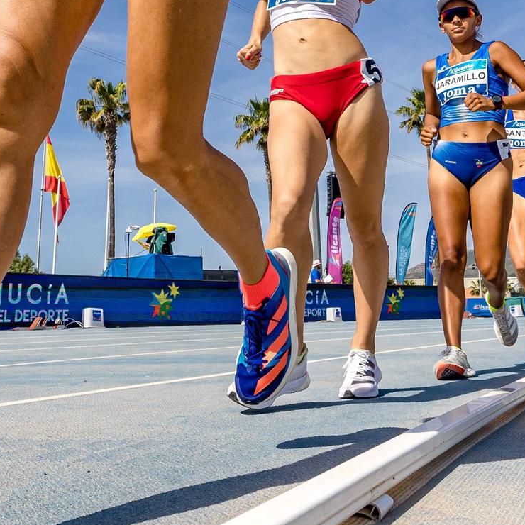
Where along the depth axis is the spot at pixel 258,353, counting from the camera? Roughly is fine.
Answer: around 142 centimetres
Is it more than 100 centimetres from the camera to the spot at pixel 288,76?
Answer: yes
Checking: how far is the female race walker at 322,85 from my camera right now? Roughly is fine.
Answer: around 194 centimetres
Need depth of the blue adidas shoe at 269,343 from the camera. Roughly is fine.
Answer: around 142 centimetres
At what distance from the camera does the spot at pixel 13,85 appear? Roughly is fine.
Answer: around 96 centimetres
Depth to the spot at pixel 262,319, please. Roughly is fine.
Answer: around 141 centimetres
